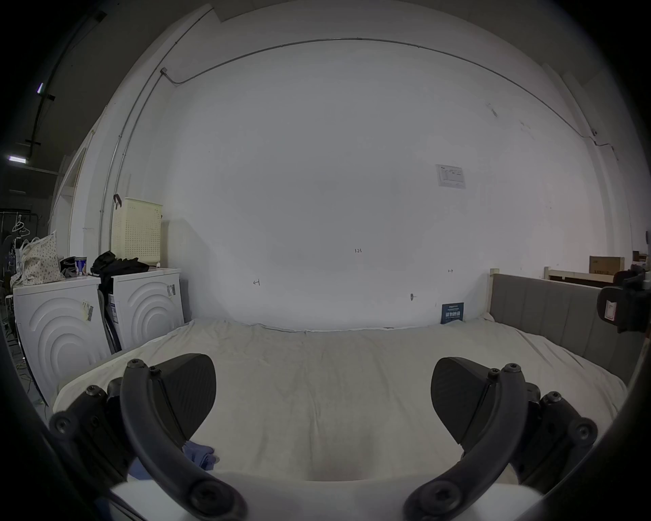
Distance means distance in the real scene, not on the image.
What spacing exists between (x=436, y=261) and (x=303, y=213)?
89.5 centimetres

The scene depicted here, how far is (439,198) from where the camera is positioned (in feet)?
3.545

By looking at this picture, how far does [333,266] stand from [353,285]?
0.169m

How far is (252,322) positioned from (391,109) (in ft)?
5.958

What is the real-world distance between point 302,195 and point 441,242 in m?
0.929

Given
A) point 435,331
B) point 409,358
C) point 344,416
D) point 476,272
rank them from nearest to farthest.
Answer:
point 344,416 < point 409,358 < point 435,331 < point 476,272

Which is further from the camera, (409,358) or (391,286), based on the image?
(391,286)

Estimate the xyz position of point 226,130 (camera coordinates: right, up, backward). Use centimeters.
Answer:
(-79.5, 105.6, -118.4)

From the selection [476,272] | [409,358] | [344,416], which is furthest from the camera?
[476,272]

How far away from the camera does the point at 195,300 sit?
1260 mm

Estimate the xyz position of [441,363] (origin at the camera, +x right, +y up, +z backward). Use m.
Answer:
(0.057, -0.050, -0.075)

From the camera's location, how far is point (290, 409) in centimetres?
42.8

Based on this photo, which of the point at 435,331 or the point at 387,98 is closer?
the point at 435,331

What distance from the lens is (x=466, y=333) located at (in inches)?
32.28

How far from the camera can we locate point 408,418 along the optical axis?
36.8 cm

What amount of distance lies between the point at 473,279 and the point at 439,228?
1.443 ft

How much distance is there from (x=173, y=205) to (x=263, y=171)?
88.1 centimetres

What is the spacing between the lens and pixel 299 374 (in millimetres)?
612

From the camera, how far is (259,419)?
37.5 cm

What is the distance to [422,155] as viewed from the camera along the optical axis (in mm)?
1075

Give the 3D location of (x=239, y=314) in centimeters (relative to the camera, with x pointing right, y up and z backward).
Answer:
(-59.2, -36.6, -121.8)

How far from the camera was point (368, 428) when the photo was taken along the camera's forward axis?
0.354 metres

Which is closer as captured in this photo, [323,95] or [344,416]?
[344,416]
